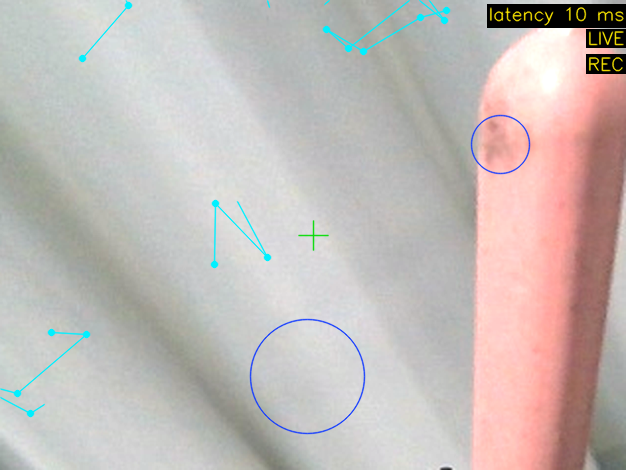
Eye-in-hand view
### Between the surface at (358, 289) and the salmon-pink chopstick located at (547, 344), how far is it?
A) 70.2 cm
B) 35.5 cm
B

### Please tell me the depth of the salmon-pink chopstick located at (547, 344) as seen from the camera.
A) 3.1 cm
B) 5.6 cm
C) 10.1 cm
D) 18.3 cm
B

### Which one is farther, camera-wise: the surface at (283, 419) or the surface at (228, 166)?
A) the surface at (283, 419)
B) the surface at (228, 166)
A

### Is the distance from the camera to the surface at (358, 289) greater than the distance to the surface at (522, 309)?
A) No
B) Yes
B

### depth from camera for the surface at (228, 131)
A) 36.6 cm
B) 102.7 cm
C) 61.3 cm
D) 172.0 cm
A

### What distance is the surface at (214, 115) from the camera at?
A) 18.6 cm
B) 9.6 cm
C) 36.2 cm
C

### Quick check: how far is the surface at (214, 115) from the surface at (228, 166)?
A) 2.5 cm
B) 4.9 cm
A

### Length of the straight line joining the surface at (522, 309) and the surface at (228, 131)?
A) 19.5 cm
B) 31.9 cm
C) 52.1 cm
B

